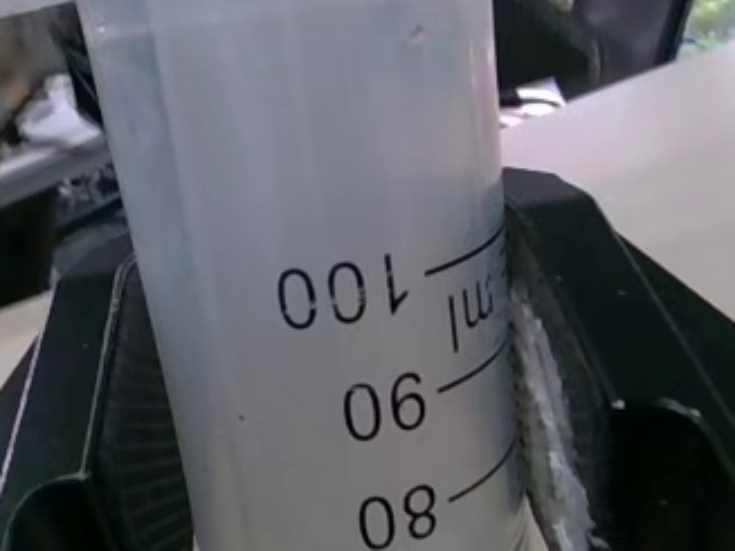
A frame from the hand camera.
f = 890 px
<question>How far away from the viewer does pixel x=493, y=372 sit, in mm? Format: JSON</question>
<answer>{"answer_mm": 83}</answer>
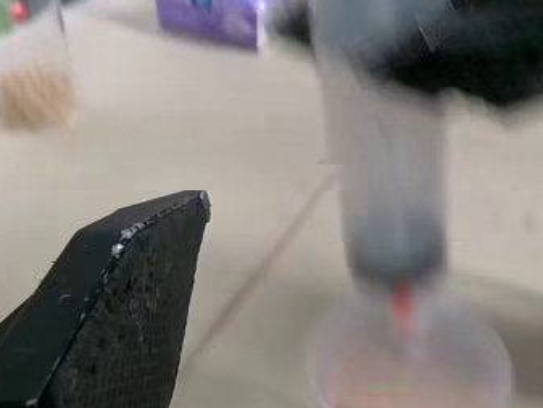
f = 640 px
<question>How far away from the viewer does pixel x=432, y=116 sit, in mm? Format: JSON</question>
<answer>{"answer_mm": 186}</answer>
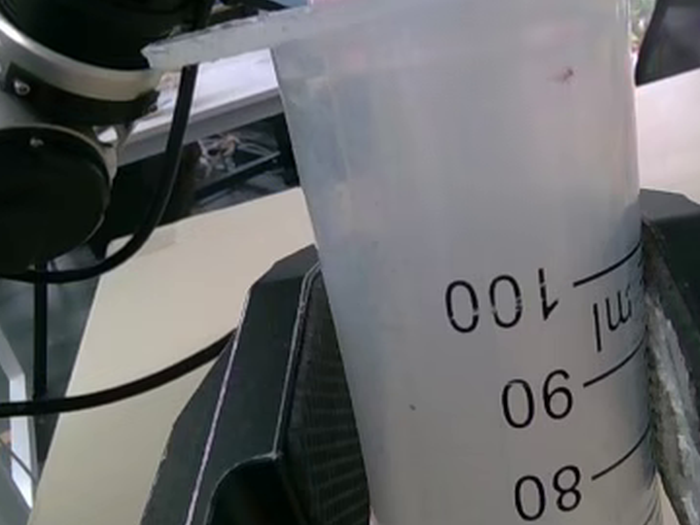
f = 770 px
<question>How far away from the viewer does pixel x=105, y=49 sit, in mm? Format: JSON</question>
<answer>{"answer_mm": 245}</answer>
